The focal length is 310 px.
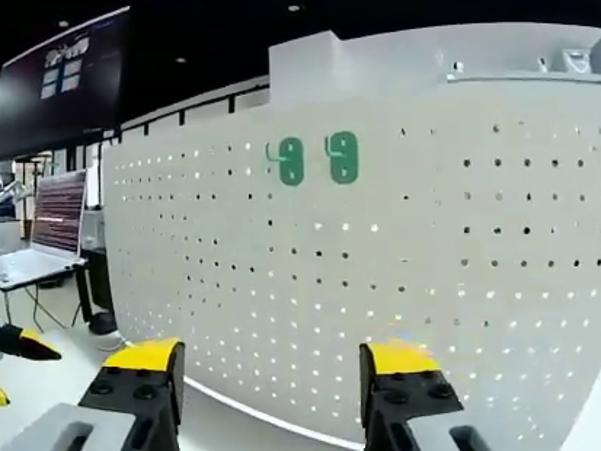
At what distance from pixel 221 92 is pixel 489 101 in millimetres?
4226

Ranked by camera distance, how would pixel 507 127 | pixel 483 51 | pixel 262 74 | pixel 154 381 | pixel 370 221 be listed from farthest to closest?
pixel 262 74
pixel 483 51
pixel 370 221
pixel 507 127
pixel 154 381

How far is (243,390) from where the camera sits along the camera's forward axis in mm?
352

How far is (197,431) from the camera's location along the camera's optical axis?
30.2cm

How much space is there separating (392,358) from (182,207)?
32.8 cm

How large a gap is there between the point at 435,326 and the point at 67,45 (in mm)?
982

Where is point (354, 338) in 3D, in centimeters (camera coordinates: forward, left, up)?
(27.4, -5.2, -10.6)

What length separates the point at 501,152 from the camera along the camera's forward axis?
0.647 feet

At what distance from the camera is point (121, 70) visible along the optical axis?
1.842 ft

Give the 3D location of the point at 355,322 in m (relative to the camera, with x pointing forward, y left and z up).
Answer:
(0.272, -0.052, -0.089)

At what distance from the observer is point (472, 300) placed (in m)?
0.22

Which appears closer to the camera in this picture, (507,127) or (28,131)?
(507,127)

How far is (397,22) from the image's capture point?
2.34m

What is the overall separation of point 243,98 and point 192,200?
3831 millimetres

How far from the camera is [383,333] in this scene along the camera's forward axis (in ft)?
0.85

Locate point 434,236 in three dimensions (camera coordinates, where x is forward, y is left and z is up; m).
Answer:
(0.232, -0.108, -0.010)

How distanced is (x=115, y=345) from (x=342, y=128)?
54.4cm

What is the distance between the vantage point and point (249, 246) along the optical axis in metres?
0.32

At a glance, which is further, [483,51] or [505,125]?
[483,51]

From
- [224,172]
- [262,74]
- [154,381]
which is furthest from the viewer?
[262,74]

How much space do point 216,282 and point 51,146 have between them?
0.66 m

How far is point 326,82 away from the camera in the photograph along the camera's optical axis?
2648 millimetres

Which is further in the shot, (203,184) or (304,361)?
(203,184)
